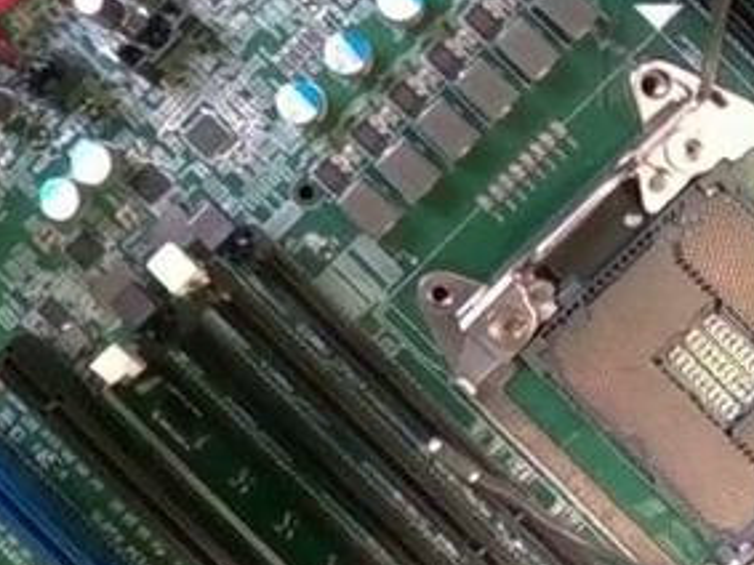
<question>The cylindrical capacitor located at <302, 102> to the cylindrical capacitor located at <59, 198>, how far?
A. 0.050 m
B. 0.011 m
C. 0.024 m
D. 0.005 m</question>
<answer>A</answer>
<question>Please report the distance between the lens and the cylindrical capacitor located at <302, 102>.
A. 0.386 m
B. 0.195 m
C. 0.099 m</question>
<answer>B</answer>
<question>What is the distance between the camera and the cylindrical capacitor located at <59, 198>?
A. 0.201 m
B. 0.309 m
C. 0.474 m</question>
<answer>A</answer>
